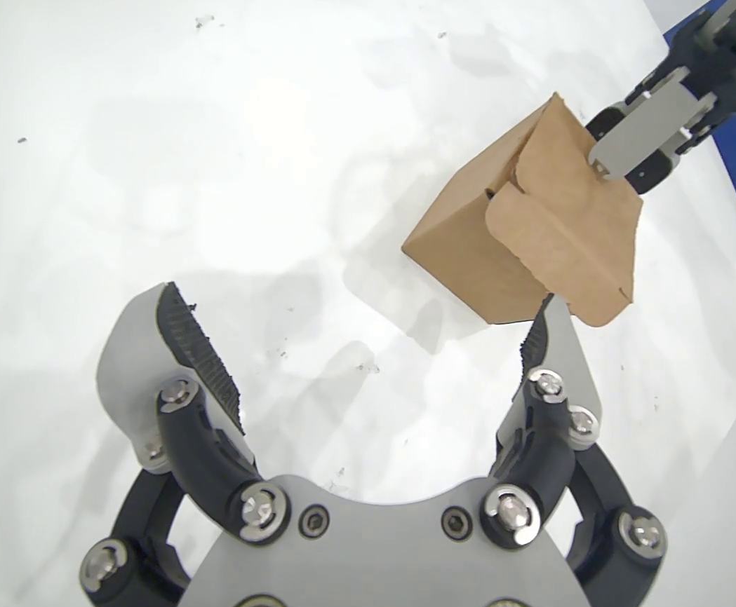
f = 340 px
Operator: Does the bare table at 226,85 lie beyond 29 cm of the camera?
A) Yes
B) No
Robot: B)
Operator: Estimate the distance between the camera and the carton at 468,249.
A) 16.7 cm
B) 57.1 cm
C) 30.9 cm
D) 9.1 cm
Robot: A)
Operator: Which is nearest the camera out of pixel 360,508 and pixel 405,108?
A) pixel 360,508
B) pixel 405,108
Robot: A)
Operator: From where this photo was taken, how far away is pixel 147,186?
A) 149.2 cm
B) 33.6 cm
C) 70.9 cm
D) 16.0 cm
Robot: D)
